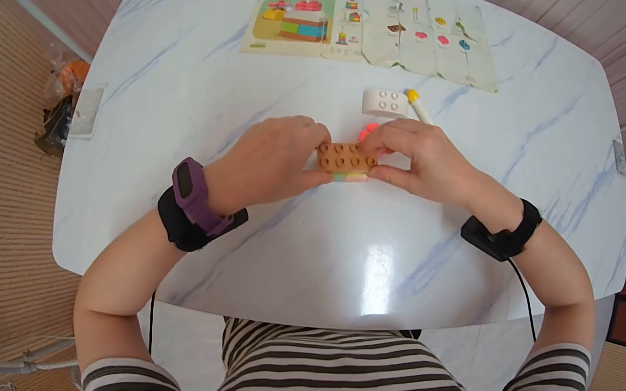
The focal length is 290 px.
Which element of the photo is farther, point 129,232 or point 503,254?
point 503,254

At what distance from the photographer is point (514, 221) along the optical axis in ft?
0.751

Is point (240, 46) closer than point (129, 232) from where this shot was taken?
No

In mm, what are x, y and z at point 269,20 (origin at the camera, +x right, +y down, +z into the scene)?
(-69, -273, 380)

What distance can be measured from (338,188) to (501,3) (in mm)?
556

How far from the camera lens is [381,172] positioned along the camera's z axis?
0.282 m

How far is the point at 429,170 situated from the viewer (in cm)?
24.1

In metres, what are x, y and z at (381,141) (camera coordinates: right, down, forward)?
(0.064, -0.051, 0.259)

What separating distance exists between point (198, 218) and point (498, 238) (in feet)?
0.935

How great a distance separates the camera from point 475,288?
33.6cm

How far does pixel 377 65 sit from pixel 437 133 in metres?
0.184

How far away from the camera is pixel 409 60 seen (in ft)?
1.218

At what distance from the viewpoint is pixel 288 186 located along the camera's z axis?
241 mm

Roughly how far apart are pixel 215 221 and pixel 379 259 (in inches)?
8.32

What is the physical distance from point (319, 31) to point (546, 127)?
16.68 inches

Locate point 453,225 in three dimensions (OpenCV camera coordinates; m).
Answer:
(0.186, 0.041, 0.345)

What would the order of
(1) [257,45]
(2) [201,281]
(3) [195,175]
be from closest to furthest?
(3) [195,175] → (2) [201,281] → (1) [257,45]

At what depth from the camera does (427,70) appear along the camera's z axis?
1.220 ft

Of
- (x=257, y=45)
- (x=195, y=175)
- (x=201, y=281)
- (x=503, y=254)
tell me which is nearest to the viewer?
(x=195, y=175)

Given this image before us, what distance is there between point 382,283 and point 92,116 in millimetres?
518

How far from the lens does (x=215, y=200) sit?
8.36 inches

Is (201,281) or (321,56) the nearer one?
(201,281)

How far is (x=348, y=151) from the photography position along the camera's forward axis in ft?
0.979
